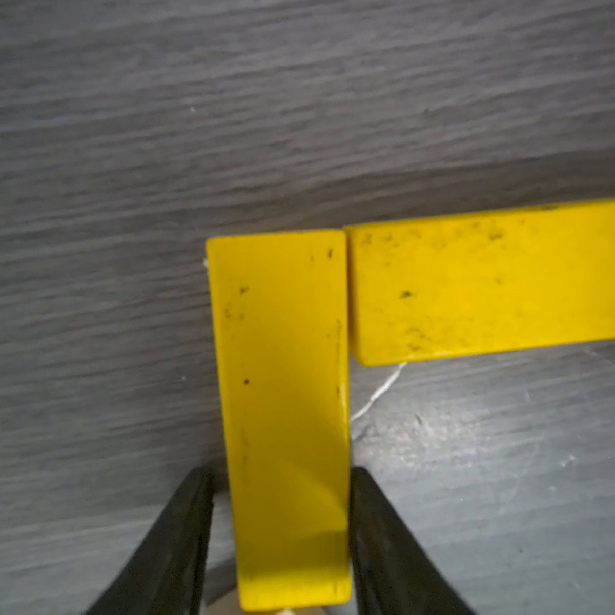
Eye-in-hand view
tool-frame planar fingertip move to the side yellow block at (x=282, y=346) = Right 2 mm / up 48 mm
camera-to-side yellow block distance = 69 mm
